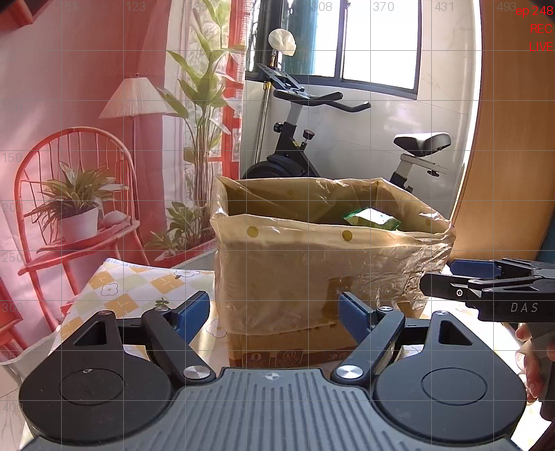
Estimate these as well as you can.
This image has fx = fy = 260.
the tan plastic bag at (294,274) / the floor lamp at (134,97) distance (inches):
28.0
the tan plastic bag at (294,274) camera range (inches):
9.8
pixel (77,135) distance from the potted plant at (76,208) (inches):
8.2
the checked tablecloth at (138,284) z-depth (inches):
18.2
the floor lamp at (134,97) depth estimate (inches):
23.8
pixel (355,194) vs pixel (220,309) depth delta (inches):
5.5
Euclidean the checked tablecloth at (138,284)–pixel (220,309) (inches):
10.5
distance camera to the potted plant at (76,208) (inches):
22.8
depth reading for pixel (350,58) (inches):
47.9
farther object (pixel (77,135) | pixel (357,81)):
pixel (357,81)
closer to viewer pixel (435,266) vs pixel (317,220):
pixel (435,266)
